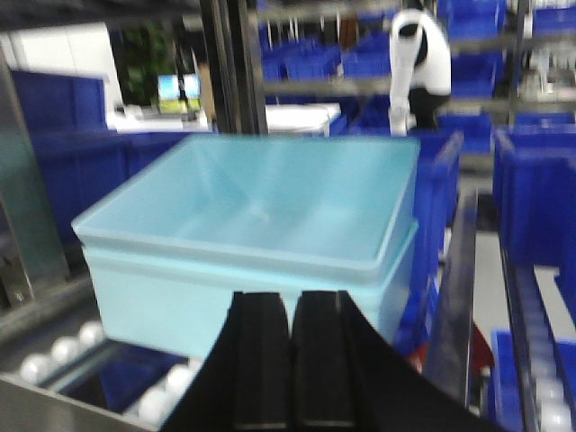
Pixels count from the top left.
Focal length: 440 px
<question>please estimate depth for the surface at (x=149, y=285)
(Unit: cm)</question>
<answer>about 42.7 cm</answer>
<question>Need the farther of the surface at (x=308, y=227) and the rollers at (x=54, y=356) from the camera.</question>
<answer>the surface at (x=308, y=227)</answer>
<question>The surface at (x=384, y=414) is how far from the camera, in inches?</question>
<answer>about 2.9 in</answer>
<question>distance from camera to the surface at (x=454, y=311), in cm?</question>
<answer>about 48.8 cm</answer>
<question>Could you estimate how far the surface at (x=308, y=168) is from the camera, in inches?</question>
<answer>about 22.4 in</answer>
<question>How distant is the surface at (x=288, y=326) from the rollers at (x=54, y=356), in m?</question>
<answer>about 0.450 m</answer>
